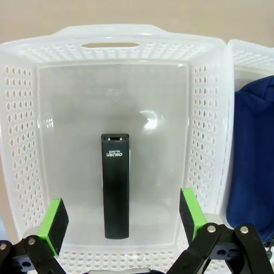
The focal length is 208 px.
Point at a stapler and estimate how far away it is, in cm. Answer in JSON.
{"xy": [115, 185], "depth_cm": 21.4}
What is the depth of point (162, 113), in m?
0.241
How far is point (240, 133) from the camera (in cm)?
22.3
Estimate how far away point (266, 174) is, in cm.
19.2
